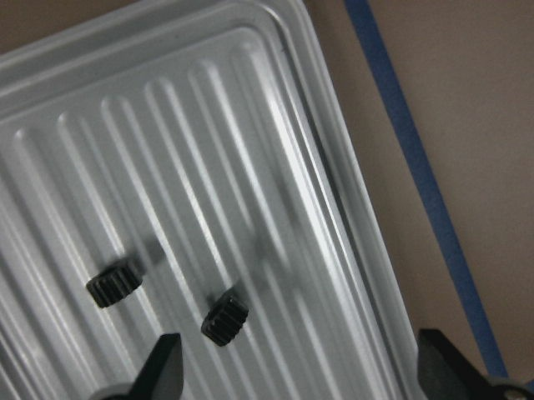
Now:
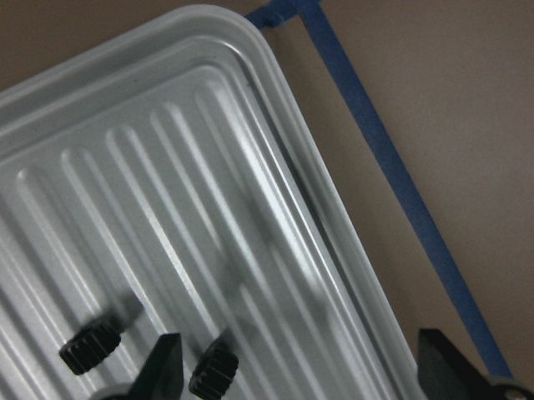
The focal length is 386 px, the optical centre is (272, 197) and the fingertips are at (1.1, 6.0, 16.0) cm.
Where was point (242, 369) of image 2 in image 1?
[250, 319]
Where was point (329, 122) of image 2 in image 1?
[355, 94]
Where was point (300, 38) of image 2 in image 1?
[336, 7]
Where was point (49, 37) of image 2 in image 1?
out of view
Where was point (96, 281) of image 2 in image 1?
[123, 225]
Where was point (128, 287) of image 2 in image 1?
[153, 232]
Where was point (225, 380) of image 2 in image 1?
[236, 325]
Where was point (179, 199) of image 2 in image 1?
[207, 154]
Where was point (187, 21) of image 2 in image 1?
out of view
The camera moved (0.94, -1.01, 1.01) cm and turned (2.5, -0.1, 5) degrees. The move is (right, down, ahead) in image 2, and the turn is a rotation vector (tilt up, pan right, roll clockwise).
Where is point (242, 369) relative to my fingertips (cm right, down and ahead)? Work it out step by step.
Match in image 1: (250, 319)
Lens distortion: small
With the camera's turn undone = (250, 319) rotated by (-2.5, 0.1, -5) degrees = (262, 339)
Shift in y = 339 − 369 = -30 px
Pixels from centre = 339 − 197 = 142 px
Depth = (focal length × move down − pixels from centre × move ahead) / shift = (386 × (-1.01) − 142 × 1.01) / (-30) = (-389.86 − 143.42) / (-30) = -533.28 / (-30) = 17.8 cm
Right of the camera = (x − centre x) × depth / focal length = (242 − 272) × 17.8 / 386 = -1.4 cm
Down from the camera = (y − centre y) × depth / focal length = (369 − 197) × 17.8 / 386 = 7.9 cm
Offset = (right, down, depth) − fingertips = (-1.4, 7.9, 17.8) − (1.1, 6.0, 16.0) = (-2.5, 1.9, 1.8) cm
Between the fingers? no
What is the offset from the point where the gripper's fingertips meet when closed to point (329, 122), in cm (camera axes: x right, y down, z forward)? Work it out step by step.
Match in image 1: (355, 94)
Lens distortion: small
With the camera's turn undone = (355, 94) rotated by (-2.5, 0.1, -5) degrees = (346, 105)
Shift in x = 346 − 329 = 17 px
Pixels from centre = 346 − 272 = 74 px
Depth = (focal length × move right − pixels from centre × move ahead) / shift = (386 × 0.94 − 74 × 1.01) / 17 = (362.84 − 74.74) / 17 = 288.1 / 17 = 16.9 cm
Right of the camera = (x − centre x) × depth / focal length = (329 − 272) × 16.9 / 386 = 2.5 cm
Down from the camera = (y − centre y) × depth / focal length = (122 − 197) × 16.9 / 386 = -3.3 cm
Offset = (right, down, depth) − fingertips = (2.5, -3.3, 16.9) − (1.1, 6.0, 16.0) = (1.4, -9.3, 0.9) cm
Between the fingers? no
